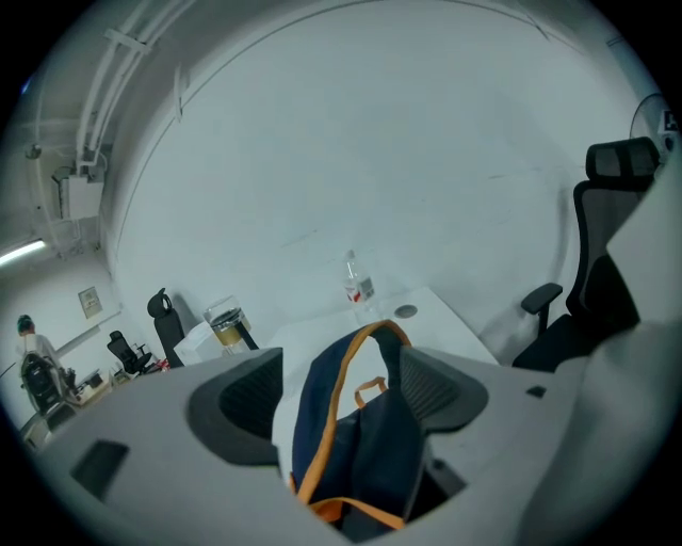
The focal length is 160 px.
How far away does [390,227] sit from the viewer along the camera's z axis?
1.641 feet

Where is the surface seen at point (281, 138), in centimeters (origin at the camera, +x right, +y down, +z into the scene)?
(-21.5, -48.4, 45.7)

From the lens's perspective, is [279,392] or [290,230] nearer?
[279,392]

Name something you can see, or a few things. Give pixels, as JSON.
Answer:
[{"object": "carry handle", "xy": [367, 335]}]

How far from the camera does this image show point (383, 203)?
1.576 feet

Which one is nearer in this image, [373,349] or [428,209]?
[373,349]

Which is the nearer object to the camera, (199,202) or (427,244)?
(427,244)

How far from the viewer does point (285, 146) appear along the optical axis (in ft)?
1.532

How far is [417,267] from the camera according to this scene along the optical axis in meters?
0.522

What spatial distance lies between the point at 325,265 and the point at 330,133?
0.457 m

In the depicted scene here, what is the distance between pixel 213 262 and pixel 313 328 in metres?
0.618

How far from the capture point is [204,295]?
2.547 ft

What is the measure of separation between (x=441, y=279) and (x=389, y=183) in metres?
0.373

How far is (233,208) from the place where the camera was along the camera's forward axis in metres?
0.574

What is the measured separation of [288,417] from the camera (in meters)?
0.230

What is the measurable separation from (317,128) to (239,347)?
65.7cm

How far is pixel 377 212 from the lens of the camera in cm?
49.3

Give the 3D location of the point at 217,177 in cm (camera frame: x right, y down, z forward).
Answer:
(-54.4, -41.8, 54.0)
